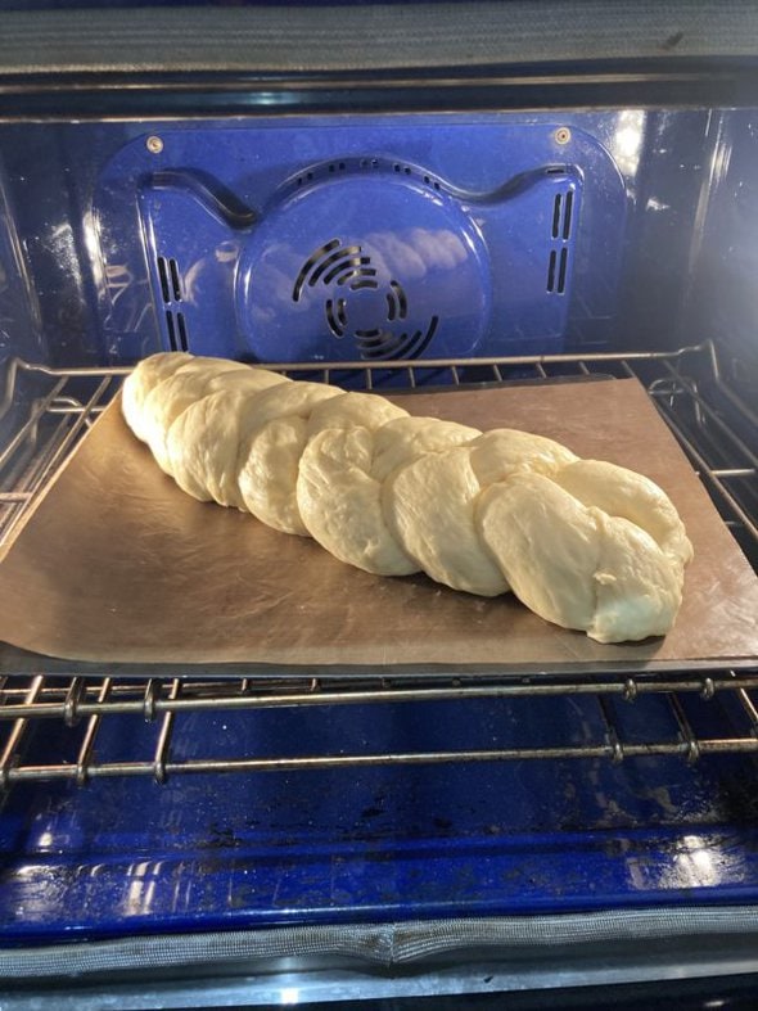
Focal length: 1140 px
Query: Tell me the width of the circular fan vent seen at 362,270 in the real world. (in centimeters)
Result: 20.3 centimeters
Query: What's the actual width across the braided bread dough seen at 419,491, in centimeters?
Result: 11.3 centimeters
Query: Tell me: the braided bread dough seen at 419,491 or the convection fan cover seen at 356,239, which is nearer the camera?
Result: the braided bread dough
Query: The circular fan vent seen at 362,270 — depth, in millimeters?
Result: 939 millimeters
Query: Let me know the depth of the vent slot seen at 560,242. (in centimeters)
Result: 94.4 centimeters
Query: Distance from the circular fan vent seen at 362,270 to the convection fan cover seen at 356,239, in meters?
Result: 0.028 meters
